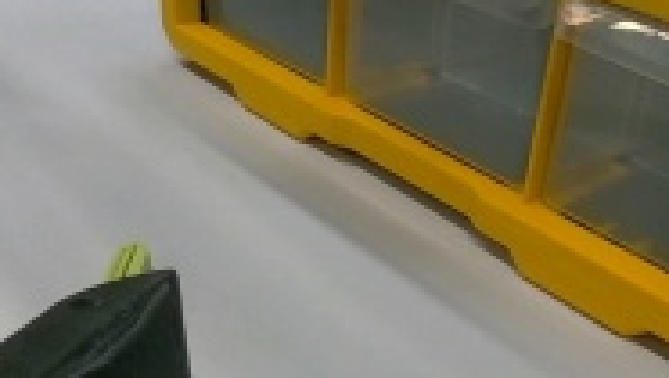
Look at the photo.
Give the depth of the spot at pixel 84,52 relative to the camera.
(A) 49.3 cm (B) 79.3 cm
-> (A) 49.3 cm
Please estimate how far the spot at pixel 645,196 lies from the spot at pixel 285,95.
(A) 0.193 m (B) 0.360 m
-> (A) 0.193 m
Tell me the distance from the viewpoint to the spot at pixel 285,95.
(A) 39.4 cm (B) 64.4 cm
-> (A) 39.4 cm
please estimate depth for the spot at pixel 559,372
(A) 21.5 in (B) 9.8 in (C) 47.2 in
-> (B) 9.8 in
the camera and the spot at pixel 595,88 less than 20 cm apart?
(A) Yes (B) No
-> (B) No
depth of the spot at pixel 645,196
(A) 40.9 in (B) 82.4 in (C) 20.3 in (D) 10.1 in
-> (D) 10.1 in
